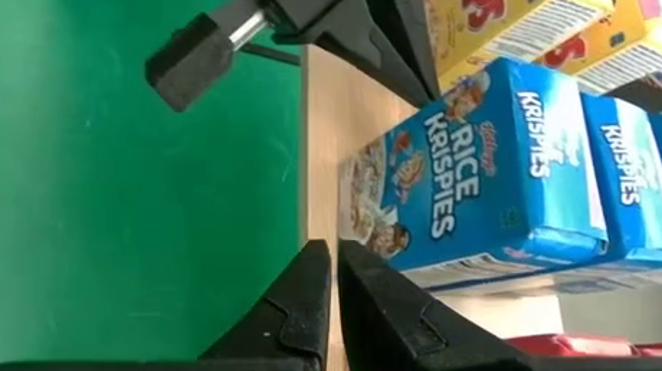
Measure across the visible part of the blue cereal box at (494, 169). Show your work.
Physical span ≈ 12.1 cm
Opposite edges: (340, 200), (589, 151)
Span in pixels = √((589 - 340)² + (200 - 151)²) = 254 px
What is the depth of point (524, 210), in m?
0.16
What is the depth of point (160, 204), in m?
0.37
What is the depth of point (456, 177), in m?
0.19
